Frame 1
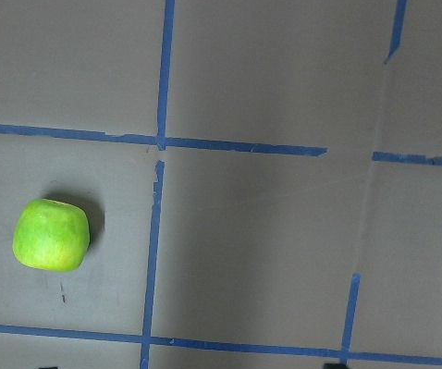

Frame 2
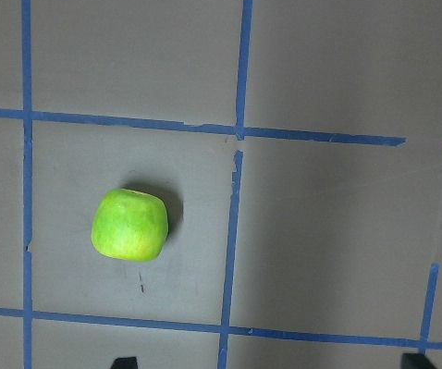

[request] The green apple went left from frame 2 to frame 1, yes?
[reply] yes
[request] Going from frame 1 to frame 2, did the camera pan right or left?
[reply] left
